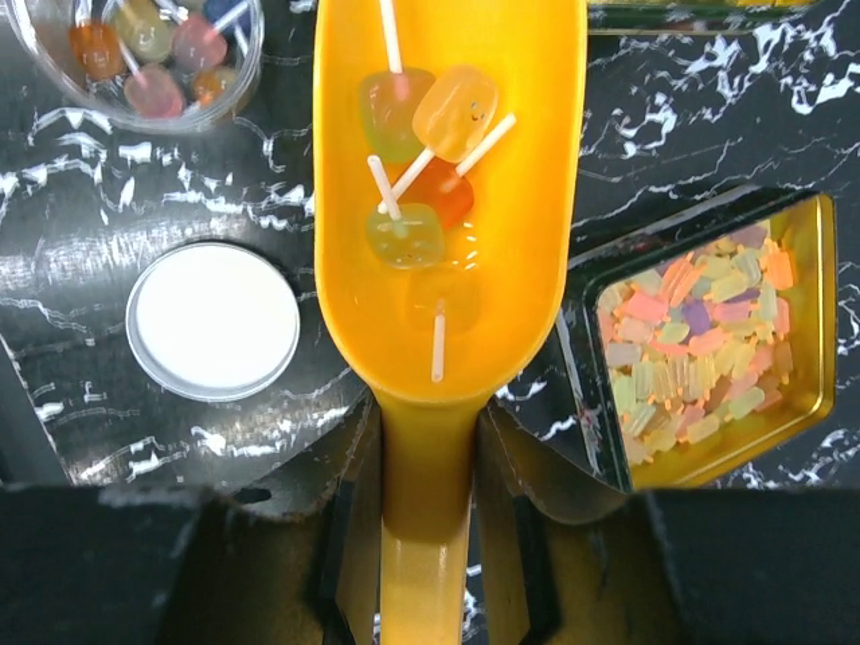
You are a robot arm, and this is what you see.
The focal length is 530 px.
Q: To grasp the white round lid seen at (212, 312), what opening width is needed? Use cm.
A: 8.6 cm
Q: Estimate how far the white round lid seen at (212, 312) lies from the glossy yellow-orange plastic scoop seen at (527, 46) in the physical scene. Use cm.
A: 22.4 cm
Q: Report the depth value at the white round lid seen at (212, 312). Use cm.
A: 28.0 cm
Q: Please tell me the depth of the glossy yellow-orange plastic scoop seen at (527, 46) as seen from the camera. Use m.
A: 0.113 m
